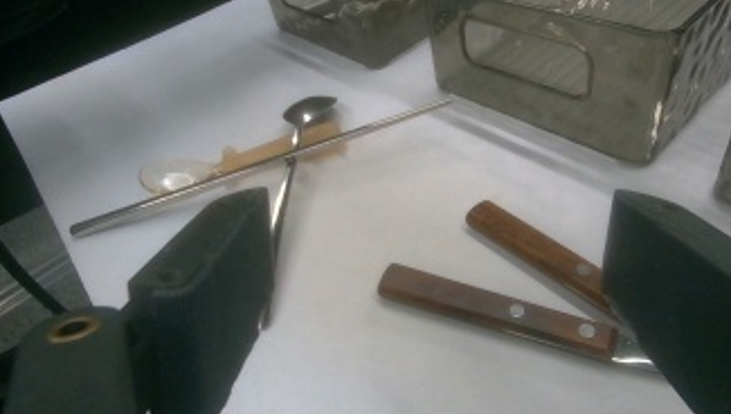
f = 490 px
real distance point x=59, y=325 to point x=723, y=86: 338 millimeters
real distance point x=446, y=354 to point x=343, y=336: 46 millimeters
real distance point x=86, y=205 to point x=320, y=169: 157 millimeters
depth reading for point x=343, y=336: 216 millimeters
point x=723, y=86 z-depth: 274 millimeters
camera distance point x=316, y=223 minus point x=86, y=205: -57 millimeters
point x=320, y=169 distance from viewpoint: 302 millimeters
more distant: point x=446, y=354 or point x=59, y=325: point x=446, y=354
